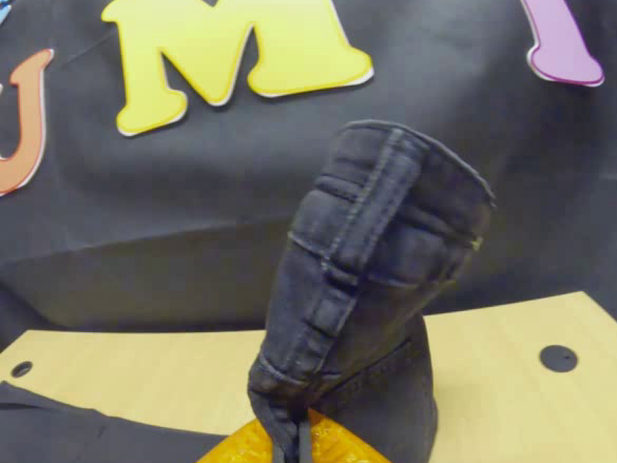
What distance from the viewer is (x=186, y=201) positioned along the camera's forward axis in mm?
482

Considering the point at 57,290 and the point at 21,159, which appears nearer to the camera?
the point at 21,159

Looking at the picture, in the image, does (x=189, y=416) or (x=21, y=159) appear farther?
(x=21, y=159)

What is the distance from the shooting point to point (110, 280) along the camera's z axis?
54.2 centimetres

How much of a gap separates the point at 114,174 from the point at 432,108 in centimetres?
49.6

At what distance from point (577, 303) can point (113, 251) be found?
840 millimetres

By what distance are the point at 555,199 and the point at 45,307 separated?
39.20 inches

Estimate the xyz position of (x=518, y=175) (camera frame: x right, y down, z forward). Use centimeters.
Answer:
(32.0, -10.7, 44.4)

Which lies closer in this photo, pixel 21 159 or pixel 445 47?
pixel 445 47

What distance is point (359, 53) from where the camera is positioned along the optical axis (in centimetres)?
40.2

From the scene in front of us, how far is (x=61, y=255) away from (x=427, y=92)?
689 millimetres

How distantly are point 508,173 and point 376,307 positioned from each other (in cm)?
46.8

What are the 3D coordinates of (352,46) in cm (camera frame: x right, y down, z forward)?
(6.3, -28.9, 40.0)

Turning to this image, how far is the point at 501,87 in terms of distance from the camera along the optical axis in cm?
39.0

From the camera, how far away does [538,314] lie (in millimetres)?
458

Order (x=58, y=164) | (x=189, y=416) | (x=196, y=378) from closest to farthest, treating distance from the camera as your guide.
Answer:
1. (x=189, y=416)
2. (x=196, y=378)
3. (x=58, y=164)

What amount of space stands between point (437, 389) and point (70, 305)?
684mm

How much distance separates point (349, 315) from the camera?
0.092 m

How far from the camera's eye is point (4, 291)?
495mm

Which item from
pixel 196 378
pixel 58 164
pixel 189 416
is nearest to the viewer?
pixel 189 416

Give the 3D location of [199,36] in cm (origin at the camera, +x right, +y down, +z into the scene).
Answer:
(-15.5, -34.3, 41.7)

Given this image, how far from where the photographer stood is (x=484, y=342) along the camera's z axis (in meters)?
0.417

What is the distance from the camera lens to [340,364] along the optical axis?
10.1 cm
